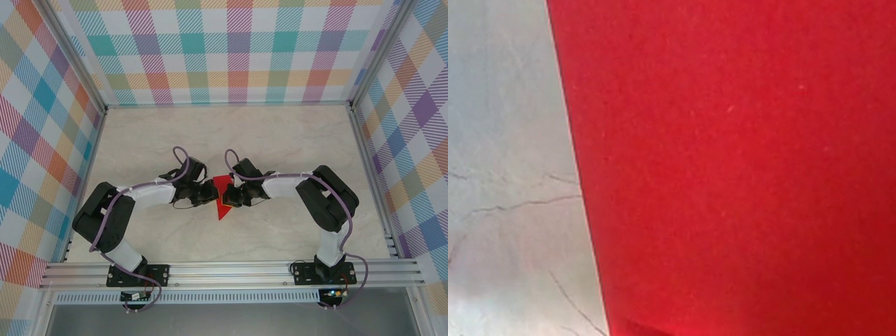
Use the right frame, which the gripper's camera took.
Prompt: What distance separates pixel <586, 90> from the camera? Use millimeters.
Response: 92 millimeters or so.

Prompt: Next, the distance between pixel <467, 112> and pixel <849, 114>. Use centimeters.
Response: They're about 7.2 centimeters apart.

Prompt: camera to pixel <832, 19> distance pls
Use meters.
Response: Roughly 0.064 meters from the viewpoint.

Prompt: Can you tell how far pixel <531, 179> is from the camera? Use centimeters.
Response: Maybe 10.7 centimeters.

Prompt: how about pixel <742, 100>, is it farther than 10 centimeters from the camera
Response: no

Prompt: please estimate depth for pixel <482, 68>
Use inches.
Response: Roughly 4.3 inches from the viewpoint.

